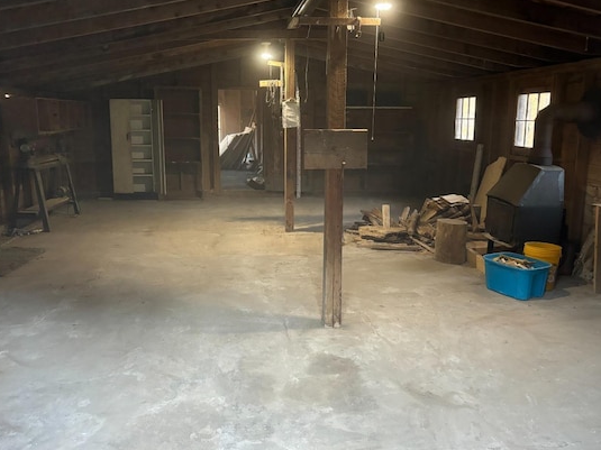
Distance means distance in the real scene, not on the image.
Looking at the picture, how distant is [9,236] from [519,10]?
635 cm

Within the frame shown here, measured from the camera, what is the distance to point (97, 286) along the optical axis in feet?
15.7

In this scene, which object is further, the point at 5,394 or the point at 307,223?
the point at 307,223

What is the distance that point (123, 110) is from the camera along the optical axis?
30.3ft

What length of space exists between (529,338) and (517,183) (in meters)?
2.02

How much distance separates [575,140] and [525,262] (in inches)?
76.3

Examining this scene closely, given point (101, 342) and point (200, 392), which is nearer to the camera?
point (200, 392)

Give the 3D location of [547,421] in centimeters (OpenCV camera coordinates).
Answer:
(126, 100, 270)

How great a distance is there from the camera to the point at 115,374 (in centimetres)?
319

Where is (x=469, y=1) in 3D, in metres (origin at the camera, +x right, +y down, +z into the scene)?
(1.46, -1.94, 4.50)

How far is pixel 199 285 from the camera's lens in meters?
4.82

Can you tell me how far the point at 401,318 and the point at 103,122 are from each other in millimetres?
7519

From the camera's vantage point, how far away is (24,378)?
10.3 ft

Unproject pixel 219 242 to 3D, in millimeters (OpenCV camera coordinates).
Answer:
(-972, 214, 6380)

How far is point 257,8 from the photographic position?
5.76 metres

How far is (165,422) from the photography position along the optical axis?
2.70 meters

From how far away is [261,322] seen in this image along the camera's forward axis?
398 cm

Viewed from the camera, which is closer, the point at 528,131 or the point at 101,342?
the point at 101,342

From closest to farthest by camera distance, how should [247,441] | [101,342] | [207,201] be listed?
[247,441], [101,342], [207,201]

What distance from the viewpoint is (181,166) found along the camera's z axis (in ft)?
32.4

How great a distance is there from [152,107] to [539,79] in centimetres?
631

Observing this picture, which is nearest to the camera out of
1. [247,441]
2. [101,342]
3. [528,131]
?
[247,441]

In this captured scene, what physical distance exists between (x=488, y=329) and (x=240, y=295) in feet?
6.60
